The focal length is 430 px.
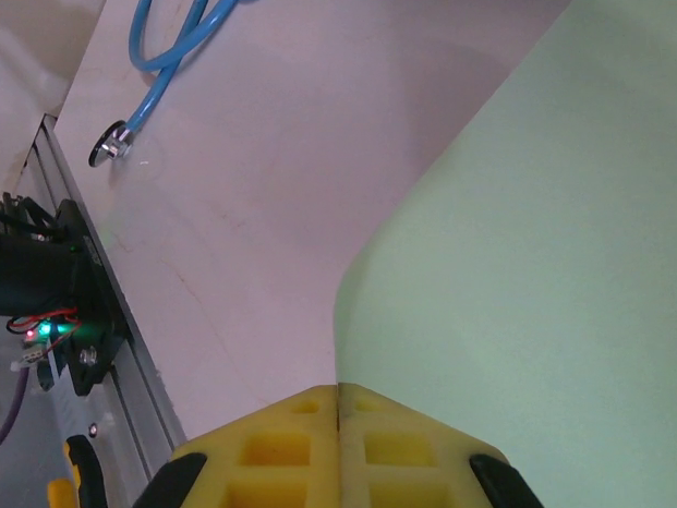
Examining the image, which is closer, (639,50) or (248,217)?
(639,50)

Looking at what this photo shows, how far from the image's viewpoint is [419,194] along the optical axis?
6.58 inches

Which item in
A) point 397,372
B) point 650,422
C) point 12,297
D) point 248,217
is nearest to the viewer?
point 650,422

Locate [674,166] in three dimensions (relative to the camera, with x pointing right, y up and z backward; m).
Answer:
(0.091, 0.024, -0.117)

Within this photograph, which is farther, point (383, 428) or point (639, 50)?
point (639, 50)

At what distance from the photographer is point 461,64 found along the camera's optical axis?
0.544 ft

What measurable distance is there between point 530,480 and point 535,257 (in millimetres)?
66

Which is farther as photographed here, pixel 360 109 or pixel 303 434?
pixel 360 109

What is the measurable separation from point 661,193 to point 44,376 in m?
0.457

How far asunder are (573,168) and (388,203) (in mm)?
68

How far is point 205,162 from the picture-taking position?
0.897 ft

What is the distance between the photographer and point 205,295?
245mm

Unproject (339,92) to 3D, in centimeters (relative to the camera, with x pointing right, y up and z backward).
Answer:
(0.0, 7.8, -20.7)

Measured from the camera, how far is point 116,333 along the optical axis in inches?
11.62

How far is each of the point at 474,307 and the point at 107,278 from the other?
296mm

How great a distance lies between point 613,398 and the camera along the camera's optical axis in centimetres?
11.5

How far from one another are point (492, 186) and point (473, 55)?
55 mm

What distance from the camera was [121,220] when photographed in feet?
1.111

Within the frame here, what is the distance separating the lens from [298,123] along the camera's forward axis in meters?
0.222

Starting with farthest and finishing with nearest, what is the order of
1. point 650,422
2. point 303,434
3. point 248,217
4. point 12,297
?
1. point 12,297
2. point 248,217
3. point 650,422
4. point 303,434

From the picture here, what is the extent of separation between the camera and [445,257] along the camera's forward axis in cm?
15.5

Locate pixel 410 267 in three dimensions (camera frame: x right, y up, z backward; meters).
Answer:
(0.027, -0.005, -0.163)
